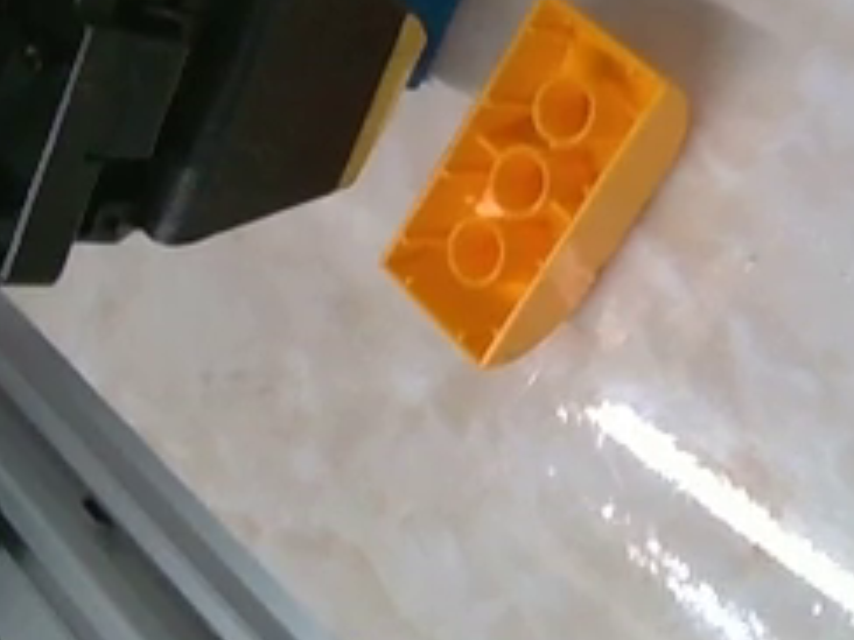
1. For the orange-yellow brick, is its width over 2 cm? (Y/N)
Y.
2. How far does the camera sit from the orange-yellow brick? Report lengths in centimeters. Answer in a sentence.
The distance between the lens and the orange-yellow brick is 25.6 cm.
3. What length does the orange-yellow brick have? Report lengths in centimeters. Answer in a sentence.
The longest visible dimension of the orange-yellow brick is 6.4 cm.
